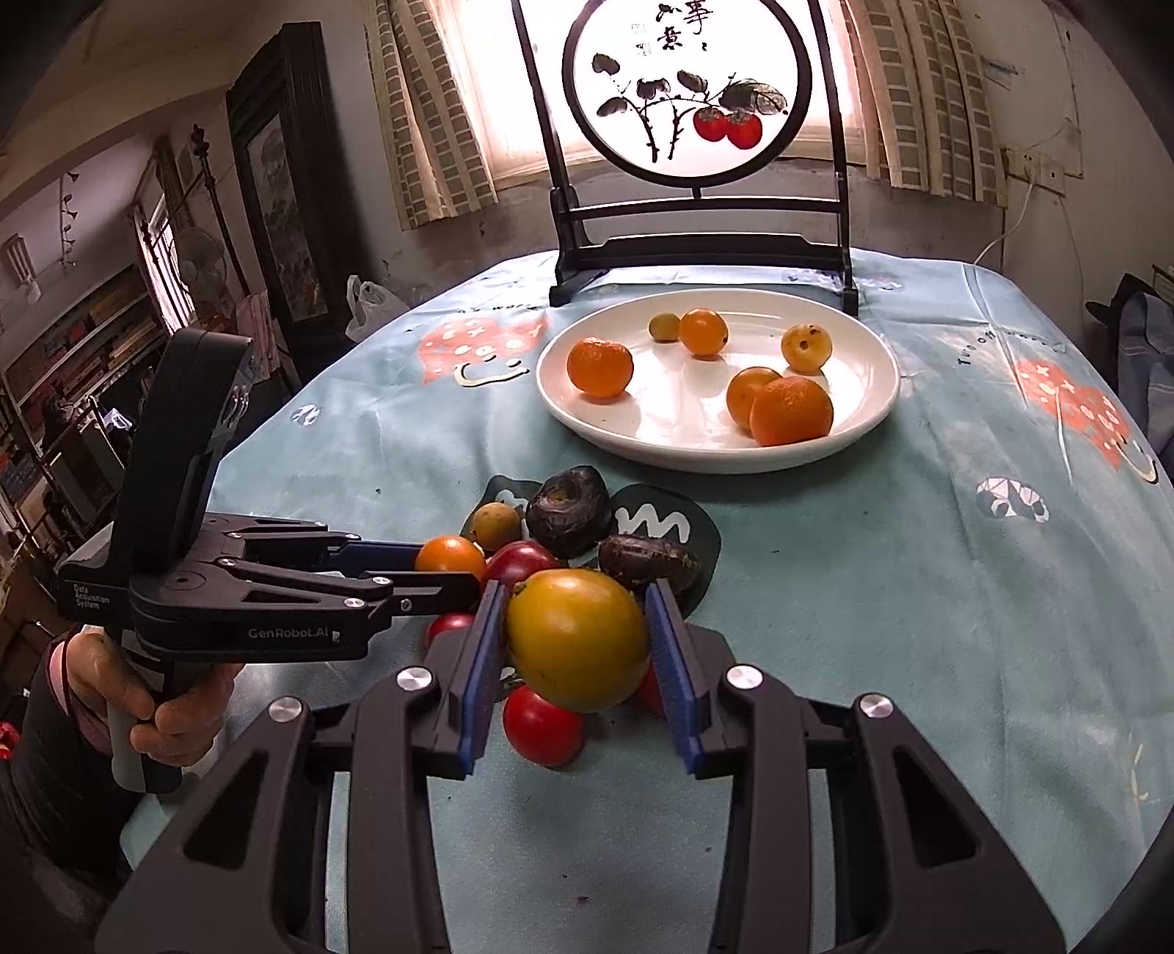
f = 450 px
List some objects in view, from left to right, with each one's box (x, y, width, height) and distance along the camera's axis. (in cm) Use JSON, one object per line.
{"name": "white plastic bag", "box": [346, 275, 63, 68], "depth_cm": 112.6}
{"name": "red cherry tomato", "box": [484, 541, 76, 52], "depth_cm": 18.4}
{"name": "red cherry tomato", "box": [503, 686, 81, 82], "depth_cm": 13.5}
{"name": "dark brown dried fruit", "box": [526, 466, 86, 93], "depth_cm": 22.0}
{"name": "white plate", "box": [536, 289, 363, 185], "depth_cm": 28.8}
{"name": "dark brown dried fruit", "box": [599, 535, 102, 61], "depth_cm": 17.3}
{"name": "red cherry tomato", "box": [632, 663, 34, 55], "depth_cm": 14.8}
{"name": "orange cherry tomato", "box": [679, 309, 50, 49], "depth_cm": 32.5}
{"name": "red cherry tomato", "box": [693, 106, 36, 36], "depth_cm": 36.6}
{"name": "red cherry tomato", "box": [726, 110, 38, 40], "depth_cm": 35.1}

